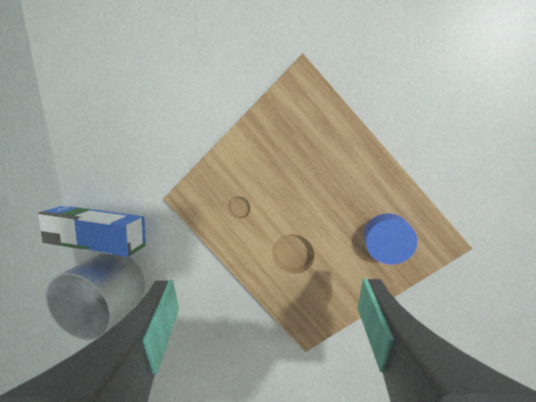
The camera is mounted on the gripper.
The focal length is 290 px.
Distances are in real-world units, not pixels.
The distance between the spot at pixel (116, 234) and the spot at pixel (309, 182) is 109 mm.
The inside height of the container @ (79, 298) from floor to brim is 26 mm.
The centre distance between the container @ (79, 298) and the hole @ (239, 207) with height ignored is 104 mm.
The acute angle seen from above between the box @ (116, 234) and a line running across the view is 4 degrees.
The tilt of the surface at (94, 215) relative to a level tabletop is 90 degrees.
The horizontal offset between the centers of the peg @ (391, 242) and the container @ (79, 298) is 168 mm.
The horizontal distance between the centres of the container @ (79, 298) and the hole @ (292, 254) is 121 mm.
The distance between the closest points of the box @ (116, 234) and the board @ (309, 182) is 23 mm.
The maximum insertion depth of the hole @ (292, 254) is 7 mm.
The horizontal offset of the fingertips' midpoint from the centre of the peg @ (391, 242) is 53 mm.
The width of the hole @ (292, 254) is 22 mm.
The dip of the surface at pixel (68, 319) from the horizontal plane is 90 degrees.
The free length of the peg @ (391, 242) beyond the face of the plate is 10 mm.
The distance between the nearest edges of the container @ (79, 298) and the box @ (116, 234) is 7 mm.
